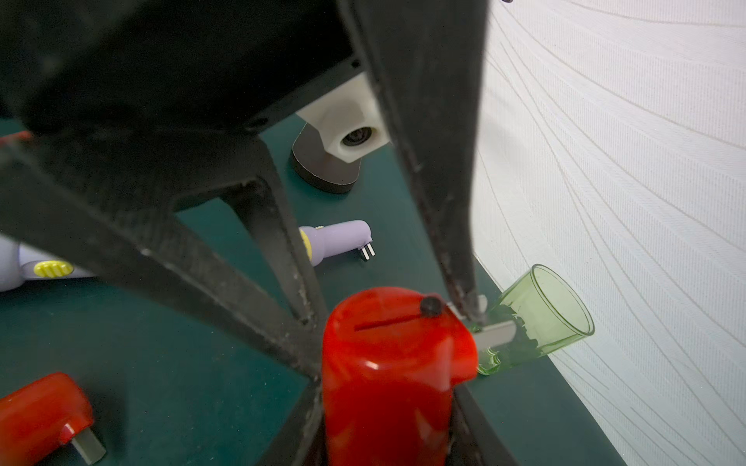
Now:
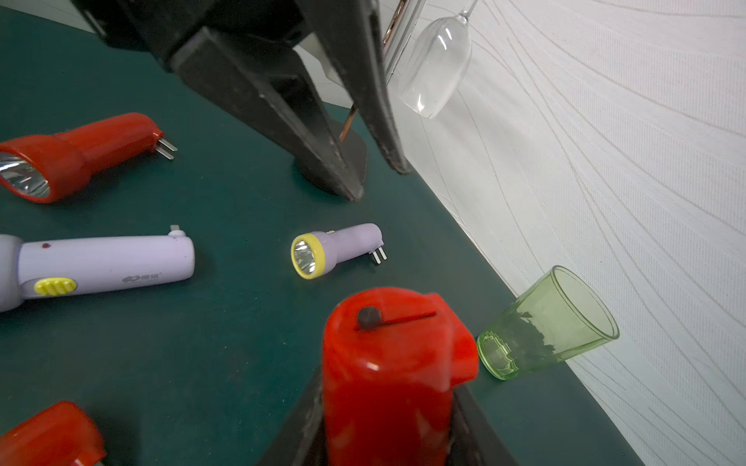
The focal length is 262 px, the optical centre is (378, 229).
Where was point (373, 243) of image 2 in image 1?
[362, 239]
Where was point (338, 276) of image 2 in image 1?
[326, 270]
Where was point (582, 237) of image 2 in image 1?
[569, 238]
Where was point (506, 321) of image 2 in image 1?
[490, 317]
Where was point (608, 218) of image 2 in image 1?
[594, 220]
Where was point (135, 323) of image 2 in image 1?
[126, 306]
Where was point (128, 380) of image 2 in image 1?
[118, 358]
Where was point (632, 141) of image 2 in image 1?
[617, 145]
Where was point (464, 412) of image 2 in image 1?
on the gripper
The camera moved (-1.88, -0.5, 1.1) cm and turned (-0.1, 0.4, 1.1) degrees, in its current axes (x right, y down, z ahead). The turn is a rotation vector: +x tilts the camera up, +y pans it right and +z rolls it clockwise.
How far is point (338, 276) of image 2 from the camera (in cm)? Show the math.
Match in image 1: (326, 270)
Lens distortion: small
Without the rotation = (326, 270) rotated by (0.1, -0.4, -1.1) degrees = (325, 271)
Shift in x = 325 - 338 = -13 px
Pixels from centre = 325 - 378 = -53 px
Depth = (focal length * move right - pixels from centre * move ahead) / shift = (262 * (-1.88) - (-53) * 1.1) / (-13) = (-492.56 - (-58.3)) / (-13) = -434.26 / (-13) = 33.4 cm
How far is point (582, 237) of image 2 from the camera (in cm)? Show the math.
Match in image 1: (569, 238)
Lens distortion: small
Without the rotation = (569, 238) rotated by (0.1, -0.4, -1.1) degrees = (566, 234)
Shift in x = 566 - 582 = -16 px
Pixels from centre = 566 - 378 = 188 px
Depth = (focal length * move right - pixels from centre * move ahead) / shift = (262 * (-1.88) - 188 * 1.1) / (-16) = (-492.56 - 206.8) / (-16) = -699.36 / (-16) = 43.7 cm
